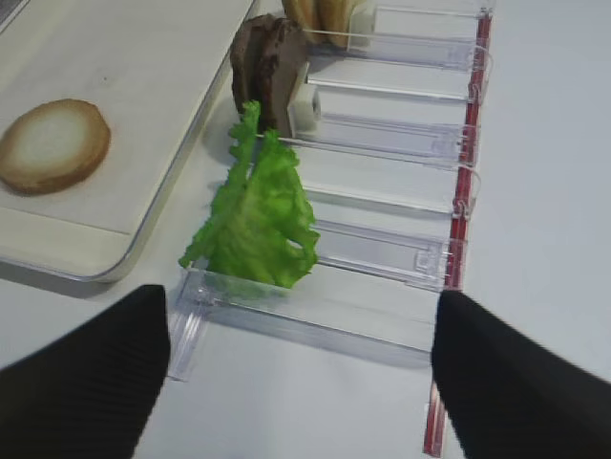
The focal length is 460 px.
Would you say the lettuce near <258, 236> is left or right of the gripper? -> left
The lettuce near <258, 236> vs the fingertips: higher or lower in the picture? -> higher
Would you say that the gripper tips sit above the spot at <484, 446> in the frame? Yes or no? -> yes
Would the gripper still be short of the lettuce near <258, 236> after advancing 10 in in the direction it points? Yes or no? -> no
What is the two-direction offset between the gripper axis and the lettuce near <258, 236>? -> left: 1.2 in, then down: 2.1 in
